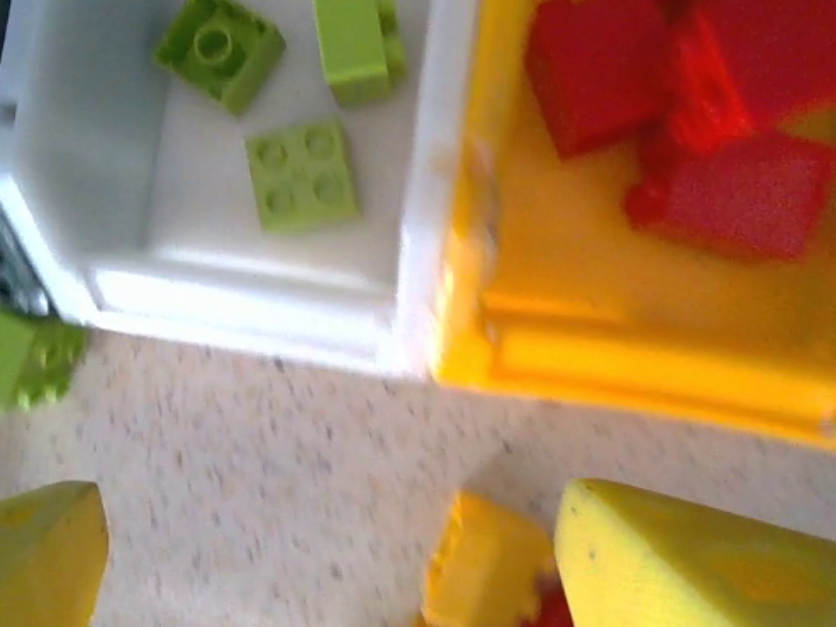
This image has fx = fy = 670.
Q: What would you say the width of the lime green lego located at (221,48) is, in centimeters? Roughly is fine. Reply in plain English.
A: The real-world width of the lime green lego located at (221,48) is close to 4 cm.
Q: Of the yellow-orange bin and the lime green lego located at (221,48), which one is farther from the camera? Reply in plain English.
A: Between the lime green lego located at (221,48) and the yellow-orange bin, the greater distance from the camera belongs to the lime green lego.
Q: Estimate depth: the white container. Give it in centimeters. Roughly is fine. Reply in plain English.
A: The estimated depth of the white container from the camera is 22 cm.
